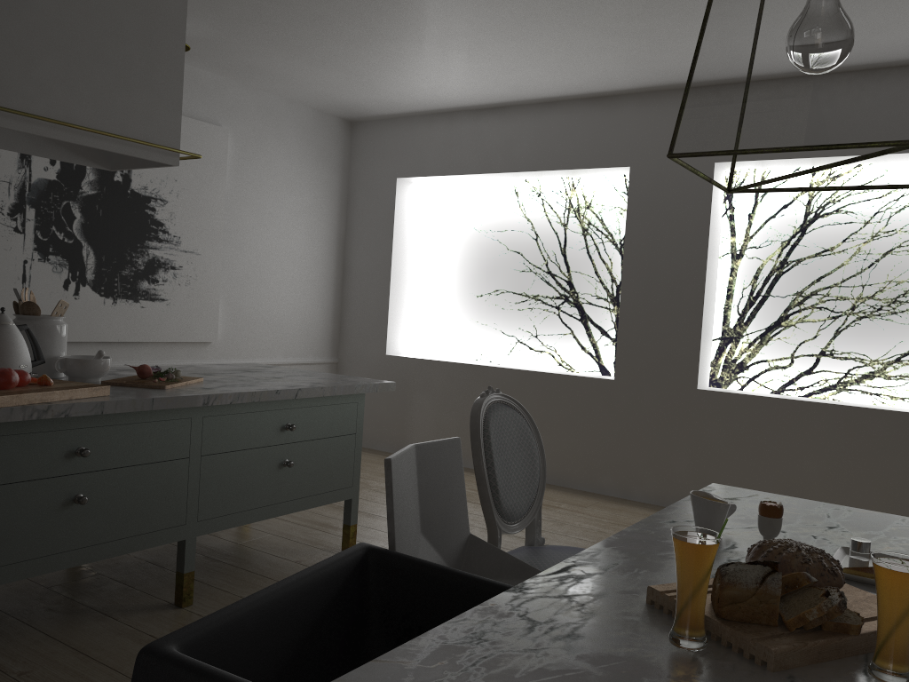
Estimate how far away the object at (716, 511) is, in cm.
178.8
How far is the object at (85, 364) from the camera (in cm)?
264.5
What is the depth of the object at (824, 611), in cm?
117.3
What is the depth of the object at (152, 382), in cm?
272.0
